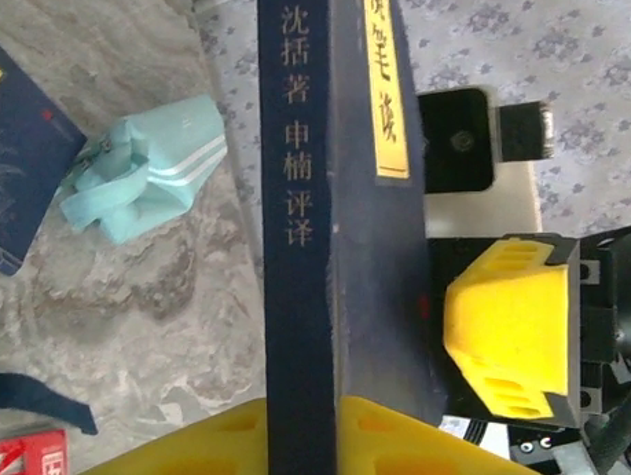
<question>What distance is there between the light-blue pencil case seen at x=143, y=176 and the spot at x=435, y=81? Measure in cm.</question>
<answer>Taking depth into account, the light-blue pencil case seen at x=143, y=176 and the spot at x=435, y=81 are 42.0 centimetres apart.</answer>
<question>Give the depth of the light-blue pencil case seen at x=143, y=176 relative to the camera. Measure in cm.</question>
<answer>The distance between the camera and the light-blue pencil case seen at x=143, y=176 comes out to 40.7 centimetres.</answer>
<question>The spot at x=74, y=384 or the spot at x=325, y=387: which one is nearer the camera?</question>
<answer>Of the two, the spot at x=74, y=384 and the spot at x=325, y=387, the one nearest the camera is the spot at x=325, y=387.</answer>
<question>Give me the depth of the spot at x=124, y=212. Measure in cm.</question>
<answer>The range from the camera to the spot at x=124, y=212 is 42.1 centimetres.</answer>
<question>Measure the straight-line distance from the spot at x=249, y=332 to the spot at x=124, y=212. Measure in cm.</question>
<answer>Straight-line distance, the spot at x=249, y=332 to the spot at x=124, y=212: 27.4 centimetres.</answer>
